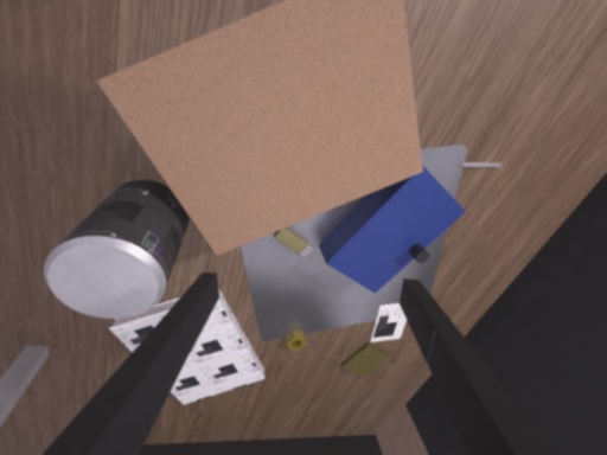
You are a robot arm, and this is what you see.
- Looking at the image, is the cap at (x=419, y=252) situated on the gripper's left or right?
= right
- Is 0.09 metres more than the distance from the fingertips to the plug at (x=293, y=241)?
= no
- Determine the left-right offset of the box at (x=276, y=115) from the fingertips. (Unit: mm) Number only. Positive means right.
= -27
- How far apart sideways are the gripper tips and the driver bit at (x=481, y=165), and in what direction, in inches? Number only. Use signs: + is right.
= 7.8
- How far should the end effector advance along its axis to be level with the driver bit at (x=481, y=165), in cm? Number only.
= 20.1
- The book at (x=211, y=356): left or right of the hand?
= left
